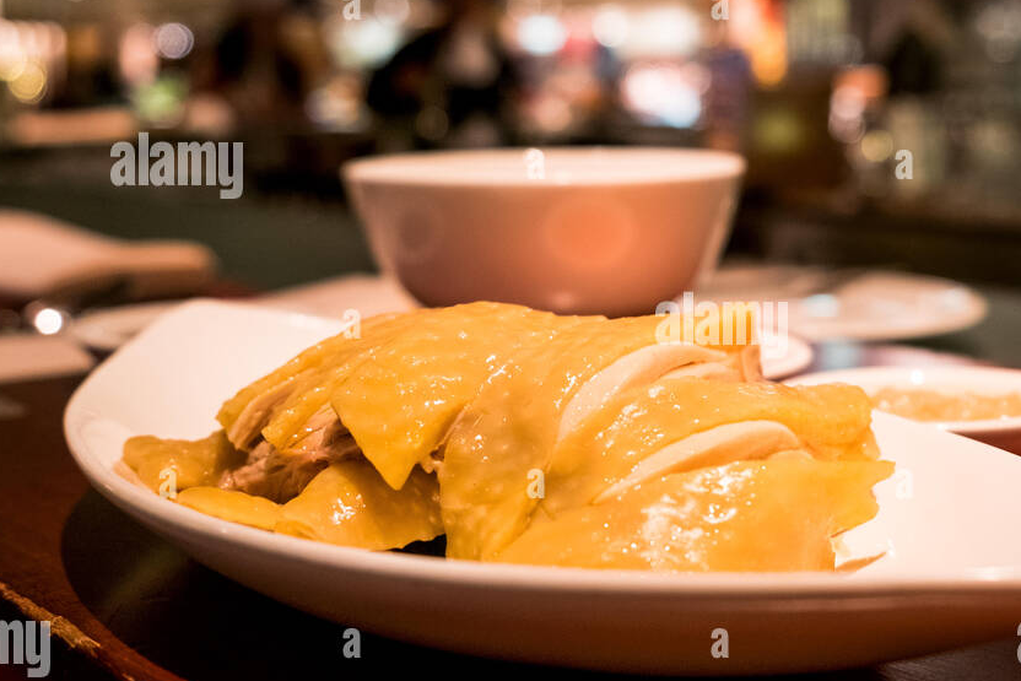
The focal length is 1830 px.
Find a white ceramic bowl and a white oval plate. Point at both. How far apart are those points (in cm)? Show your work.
White ceramic bowl: pixel (547, 225), depth ~ 58.6 cm
White oval plate: pixel (646, 620), depth ~ 32.1 cm
Gap across the image ~ 10.1 cm
Depth gap = 58.6 - 32.1 = 26.5 cm
Distance = sqrt(gap across the image**2 + depth gap**2) = sqrt(10.1**2 + 26.5**2) = 28.4 cm
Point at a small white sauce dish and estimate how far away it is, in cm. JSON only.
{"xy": [981, 383], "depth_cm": 53.7}
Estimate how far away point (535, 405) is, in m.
0.371
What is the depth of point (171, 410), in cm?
46.5
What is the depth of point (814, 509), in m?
0.358
